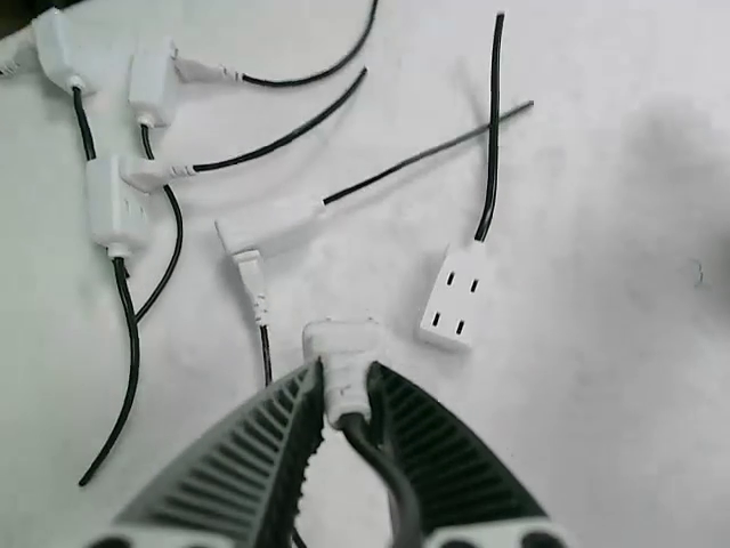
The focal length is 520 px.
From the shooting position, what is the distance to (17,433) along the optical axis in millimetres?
277

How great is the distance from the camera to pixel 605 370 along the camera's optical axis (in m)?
0.25

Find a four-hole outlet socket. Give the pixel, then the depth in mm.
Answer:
[453,299], 255 mm

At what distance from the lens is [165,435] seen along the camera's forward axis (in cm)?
26.8

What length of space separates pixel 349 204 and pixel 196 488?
0.20 metres

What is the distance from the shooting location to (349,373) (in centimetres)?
12.4

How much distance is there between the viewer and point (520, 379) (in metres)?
0.25

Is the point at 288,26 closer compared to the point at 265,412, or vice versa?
the point at 265,412

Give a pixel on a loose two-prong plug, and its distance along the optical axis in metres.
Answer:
[347,375], 0.124 metres

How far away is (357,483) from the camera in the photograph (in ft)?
0.83

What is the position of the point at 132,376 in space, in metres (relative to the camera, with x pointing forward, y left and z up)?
(0.266, 0.113, -0.055)

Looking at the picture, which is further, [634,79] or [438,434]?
[634,79]

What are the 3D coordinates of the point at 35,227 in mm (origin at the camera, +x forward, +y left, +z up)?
(288, 176, 23)

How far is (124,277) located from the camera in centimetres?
27.2

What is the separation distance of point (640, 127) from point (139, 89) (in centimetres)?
26.5

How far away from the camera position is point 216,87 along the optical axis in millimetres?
289

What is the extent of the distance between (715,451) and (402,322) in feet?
0.51

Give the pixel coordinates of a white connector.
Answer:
(340,346)

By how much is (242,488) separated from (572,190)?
22.8 cm
